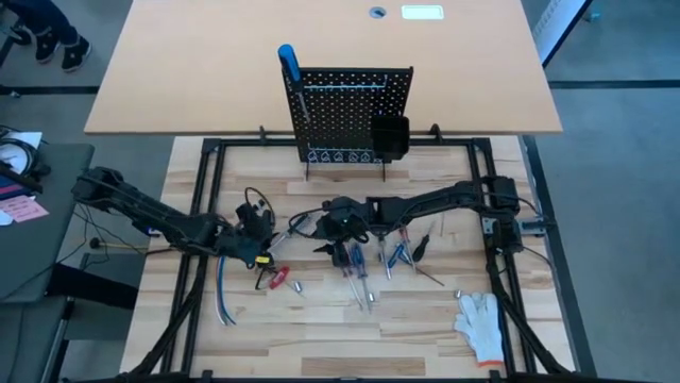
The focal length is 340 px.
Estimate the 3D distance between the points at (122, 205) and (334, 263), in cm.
48.8
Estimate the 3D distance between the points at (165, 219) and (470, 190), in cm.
66.4
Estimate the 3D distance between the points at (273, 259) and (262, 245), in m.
0.048
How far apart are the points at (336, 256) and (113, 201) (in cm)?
50.7
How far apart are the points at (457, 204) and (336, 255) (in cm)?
32.3
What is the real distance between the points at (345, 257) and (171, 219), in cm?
42.3
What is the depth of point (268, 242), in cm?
93.4
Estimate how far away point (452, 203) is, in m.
0.712
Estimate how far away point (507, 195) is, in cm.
69.1
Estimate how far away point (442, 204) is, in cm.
71.9
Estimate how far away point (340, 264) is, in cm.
84.7
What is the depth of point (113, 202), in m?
0.701
